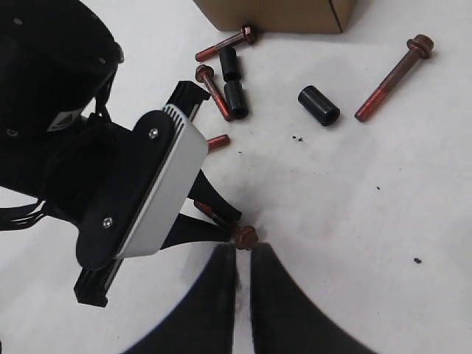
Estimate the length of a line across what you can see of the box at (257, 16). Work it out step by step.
Actual size ≈ 14.3 cm
Opposite edges: (206, 16), (349, 16)
Size in the image = 349 - 206 = 143 px
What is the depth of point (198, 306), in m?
0.077
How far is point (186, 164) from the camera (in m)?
0.172
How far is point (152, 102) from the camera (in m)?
0.404
